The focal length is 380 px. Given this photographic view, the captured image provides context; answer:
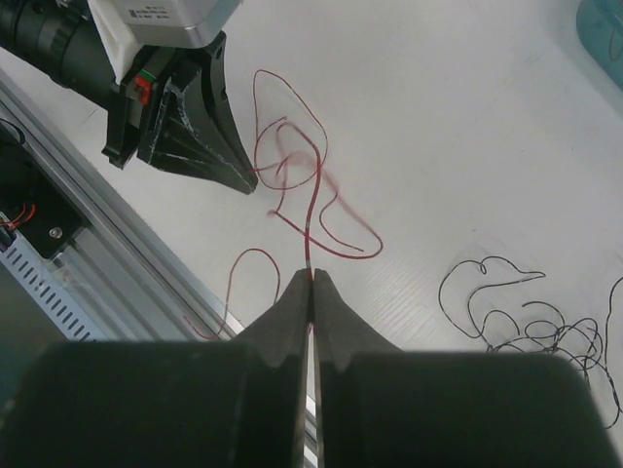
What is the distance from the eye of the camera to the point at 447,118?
0.42 meters

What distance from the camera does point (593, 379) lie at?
1.294ft

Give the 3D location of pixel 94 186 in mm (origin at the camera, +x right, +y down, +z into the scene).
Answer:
(-266, -64, 461)

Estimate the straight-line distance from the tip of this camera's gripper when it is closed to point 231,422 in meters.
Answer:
0.12

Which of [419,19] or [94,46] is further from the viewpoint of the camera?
[419,19]

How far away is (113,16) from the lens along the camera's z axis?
0.590ft

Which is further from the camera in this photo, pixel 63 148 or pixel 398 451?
pixel 63 148

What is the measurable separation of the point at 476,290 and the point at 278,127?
0.940 ft

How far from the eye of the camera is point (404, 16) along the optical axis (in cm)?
43.5

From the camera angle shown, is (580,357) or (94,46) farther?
(580,357)

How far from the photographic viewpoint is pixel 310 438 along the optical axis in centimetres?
41.9

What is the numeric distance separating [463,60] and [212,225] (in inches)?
13.48

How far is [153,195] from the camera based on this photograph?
453 mm

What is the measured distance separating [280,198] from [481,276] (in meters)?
0.24

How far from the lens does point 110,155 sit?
24.7 centimetres

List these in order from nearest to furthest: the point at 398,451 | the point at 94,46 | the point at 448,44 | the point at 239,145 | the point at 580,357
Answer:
the point at 398,451
the point at 94,46
the point at 239,145
the point at 580,357
the point at 448,44

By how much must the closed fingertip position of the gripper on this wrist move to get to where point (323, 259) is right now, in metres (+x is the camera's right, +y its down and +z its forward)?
(0.014, 0.006, 0.279)

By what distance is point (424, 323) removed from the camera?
414 mm

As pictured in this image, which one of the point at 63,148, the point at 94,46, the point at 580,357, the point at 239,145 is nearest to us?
the point at 94,46

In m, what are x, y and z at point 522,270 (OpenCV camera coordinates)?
(0.226, 0.034, 0.408)

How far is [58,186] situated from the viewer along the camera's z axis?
1.525 ft

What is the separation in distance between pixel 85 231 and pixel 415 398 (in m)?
0.51

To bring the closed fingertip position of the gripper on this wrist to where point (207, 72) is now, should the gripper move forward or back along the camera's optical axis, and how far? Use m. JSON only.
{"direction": "forward", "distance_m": 0.080}

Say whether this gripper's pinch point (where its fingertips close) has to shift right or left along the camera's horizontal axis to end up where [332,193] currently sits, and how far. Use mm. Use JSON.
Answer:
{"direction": "right", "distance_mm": 24}

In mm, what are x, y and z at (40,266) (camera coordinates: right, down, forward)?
(-335, 34, 462)

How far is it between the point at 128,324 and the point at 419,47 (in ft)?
1.53

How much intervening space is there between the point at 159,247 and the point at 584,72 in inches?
20.38
